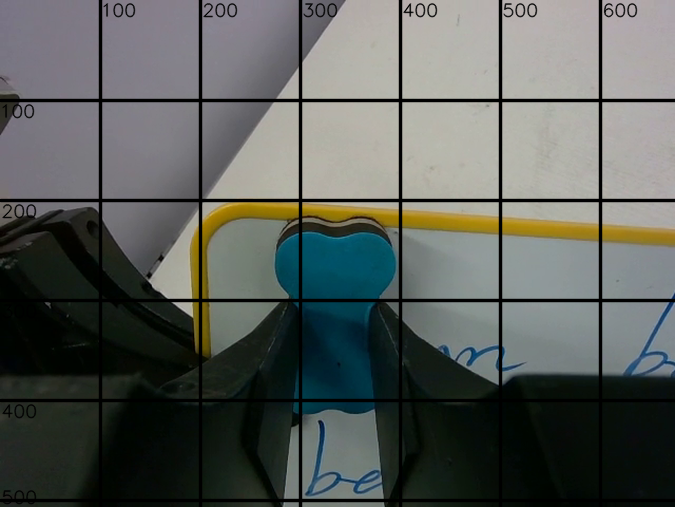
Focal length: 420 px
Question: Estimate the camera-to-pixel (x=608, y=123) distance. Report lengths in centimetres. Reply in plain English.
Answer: It's about 36.3 cm away.

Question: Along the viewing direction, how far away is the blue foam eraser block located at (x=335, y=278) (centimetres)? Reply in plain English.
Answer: Its depth is about 13.6 cm.

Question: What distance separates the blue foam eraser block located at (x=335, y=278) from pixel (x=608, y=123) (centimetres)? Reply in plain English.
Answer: 35.3 cm or so.

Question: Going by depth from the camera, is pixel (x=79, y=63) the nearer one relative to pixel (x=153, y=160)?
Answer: Yep

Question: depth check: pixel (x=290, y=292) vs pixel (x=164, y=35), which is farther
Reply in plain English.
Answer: Farther: pixel (x=164, y=35)

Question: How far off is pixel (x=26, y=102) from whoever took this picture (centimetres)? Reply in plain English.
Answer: It's roughly 44.6 cm from the lens.

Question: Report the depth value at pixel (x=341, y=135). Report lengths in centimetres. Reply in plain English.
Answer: 50.7 cm from the camera.

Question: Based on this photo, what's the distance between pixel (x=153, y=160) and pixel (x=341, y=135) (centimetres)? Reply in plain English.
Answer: Roughly 26.7 cm.

